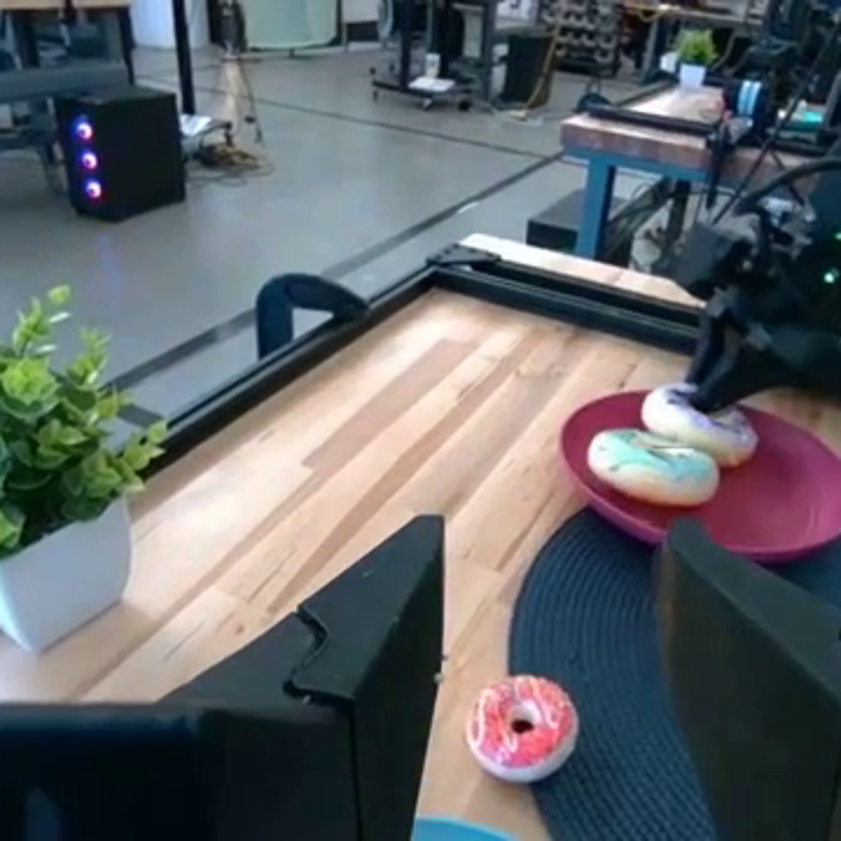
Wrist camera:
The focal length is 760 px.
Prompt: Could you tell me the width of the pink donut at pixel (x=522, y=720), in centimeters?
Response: around 5.0 centimeters

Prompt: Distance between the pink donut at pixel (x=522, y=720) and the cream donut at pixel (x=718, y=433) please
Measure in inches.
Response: around 10.6 inches

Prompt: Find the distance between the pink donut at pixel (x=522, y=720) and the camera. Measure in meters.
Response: around 0.347 meters

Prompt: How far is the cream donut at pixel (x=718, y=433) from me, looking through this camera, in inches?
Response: around 21.0 inches

